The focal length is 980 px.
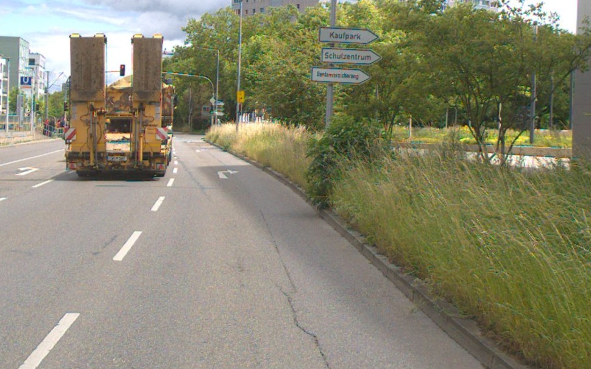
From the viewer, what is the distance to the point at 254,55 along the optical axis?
219 feet

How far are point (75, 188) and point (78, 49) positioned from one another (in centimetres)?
357

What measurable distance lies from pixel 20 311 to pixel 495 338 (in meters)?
3.80

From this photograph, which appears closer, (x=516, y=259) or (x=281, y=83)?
(x=516, y=259)

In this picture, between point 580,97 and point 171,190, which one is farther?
point 580,97

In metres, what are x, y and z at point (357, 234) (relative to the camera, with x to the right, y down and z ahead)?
(0.80, 0.61, 12.91)

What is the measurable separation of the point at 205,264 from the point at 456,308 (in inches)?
144

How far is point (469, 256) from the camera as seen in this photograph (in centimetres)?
780

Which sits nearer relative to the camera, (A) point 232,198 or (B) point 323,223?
(B) point 323,223

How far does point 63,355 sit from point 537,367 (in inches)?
119

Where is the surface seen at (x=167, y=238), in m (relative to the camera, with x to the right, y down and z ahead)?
(-1.74, 0.70, 13.32)

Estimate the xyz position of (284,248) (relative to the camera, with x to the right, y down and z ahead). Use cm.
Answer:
(-15, 76, 1247)

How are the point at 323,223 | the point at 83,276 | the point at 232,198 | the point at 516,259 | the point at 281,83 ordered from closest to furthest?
the point at 516,259
the point at 83,276
the point at 323,223
the point at 232,198
the point at 281,83

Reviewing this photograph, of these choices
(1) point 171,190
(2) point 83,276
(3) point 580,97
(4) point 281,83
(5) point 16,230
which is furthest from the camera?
(4) point 281,83

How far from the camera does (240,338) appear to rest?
718 centimetres

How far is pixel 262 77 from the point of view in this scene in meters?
57.5

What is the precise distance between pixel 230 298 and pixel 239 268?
185cm

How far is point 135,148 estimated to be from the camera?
2397 centimetres

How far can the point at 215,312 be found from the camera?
26.7 feet

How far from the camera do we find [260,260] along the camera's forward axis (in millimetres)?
11274

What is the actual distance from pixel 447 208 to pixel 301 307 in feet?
5.39

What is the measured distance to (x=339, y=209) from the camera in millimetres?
13877

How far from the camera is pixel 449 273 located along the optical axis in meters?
8.02
